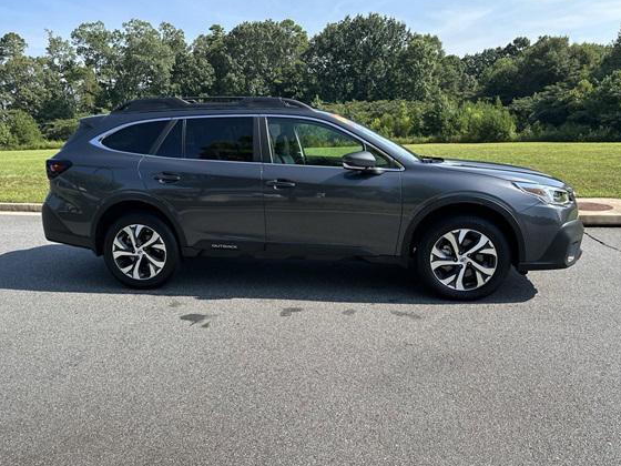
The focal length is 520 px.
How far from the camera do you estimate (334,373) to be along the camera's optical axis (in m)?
3.46

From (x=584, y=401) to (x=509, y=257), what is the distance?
5.84ft

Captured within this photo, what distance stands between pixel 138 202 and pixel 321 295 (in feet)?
6.66

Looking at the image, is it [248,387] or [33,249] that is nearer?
[248,387]

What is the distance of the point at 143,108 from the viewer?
17.5 feet

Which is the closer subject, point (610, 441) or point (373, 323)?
point (610, 441)

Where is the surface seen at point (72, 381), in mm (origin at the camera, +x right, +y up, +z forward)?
(-1564, -973, 3404)

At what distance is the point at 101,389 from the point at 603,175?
42.1 ft

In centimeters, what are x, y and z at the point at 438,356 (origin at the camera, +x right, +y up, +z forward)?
(90, -87, 370)

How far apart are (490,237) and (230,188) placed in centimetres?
243

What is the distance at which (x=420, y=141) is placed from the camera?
37509 millimetres

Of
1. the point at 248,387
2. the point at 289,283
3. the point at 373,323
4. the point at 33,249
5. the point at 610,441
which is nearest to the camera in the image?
the point at 610,441

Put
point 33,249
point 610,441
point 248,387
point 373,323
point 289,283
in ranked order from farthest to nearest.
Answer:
1. point 33,249
2. point 289,283
3. point 373,323
4. point 248,387
5. point 610,441

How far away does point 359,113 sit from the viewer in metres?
51.5

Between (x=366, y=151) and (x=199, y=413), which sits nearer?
(x=199, y=413)

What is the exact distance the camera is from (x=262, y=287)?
17.3 ft

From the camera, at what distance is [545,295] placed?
4.99 m

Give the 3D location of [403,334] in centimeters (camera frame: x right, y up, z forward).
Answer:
(72, -79, 409)

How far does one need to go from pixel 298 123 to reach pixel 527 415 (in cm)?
318

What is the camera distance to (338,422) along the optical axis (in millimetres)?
2911

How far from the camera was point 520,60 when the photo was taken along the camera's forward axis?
7707 centimetres

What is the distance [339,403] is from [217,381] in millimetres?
822

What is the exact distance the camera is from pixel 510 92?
76.3 metres
